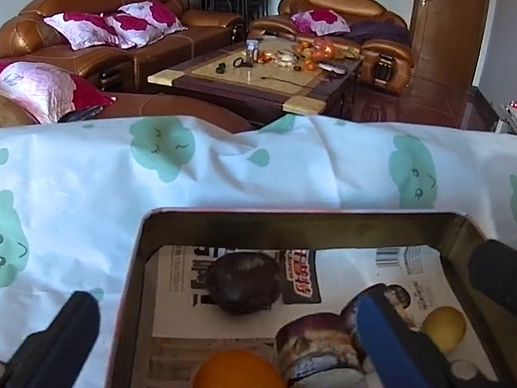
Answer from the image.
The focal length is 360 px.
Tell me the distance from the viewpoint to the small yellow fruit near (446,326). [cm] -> 15.7
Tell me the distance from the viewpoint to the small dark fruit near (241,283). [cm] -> 17.4
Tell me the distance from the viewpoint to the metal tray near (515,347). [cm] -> 13.8
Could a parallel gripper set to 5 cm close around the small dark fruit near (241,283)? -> Yes.
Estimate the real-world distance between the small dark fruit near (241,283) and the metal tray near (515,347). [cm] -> 15.9
